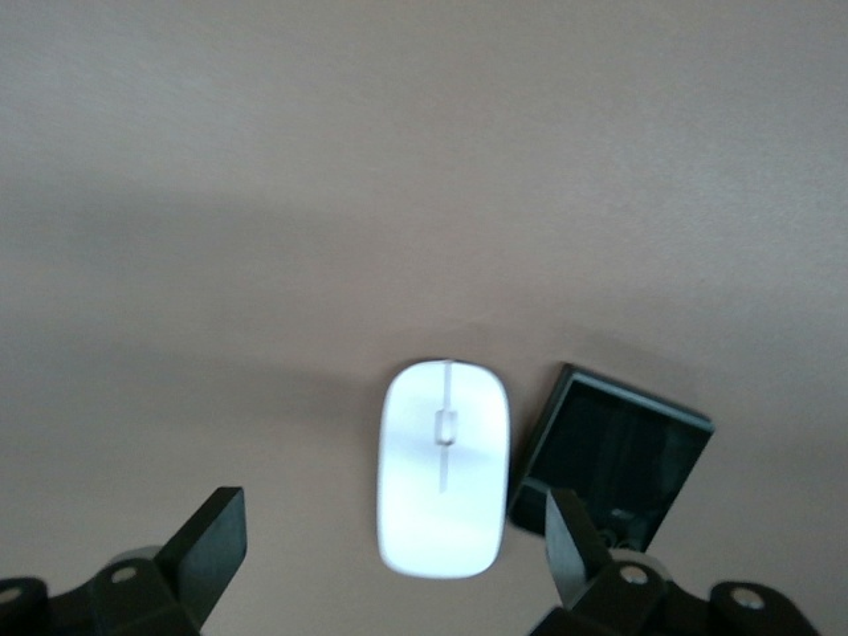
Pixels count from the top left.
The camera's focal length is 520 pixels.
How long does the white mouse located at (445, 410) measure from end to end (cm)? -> 10.3 cm
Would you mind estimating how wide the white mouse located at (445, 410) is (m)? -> 0.056 m
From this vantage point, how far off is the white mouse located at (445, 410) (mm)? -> 223 mm
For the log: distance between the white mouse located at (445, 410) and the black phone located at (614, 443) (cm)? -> 8.2 cm
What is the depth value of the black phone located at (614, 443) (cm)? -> 23.7 cm
